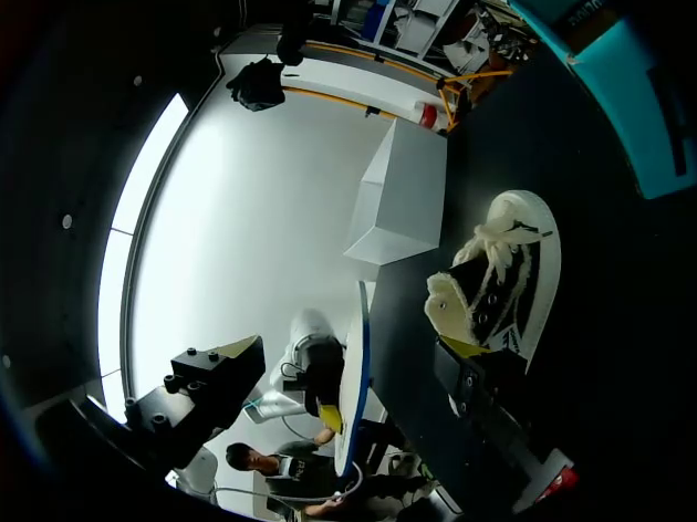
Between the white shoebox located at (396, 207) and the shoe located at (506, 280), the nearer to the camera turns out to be the shoe.
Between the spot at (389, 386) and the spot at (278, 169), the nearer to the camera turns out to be the spot at (389, 386).
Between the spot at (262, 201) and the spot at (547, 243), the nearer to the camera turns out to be the spot at (547, 243).
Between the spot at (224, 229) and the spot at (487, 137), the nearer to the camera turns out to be the spot at (487, 137).
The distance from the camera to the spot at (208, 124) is 156.4 cm.
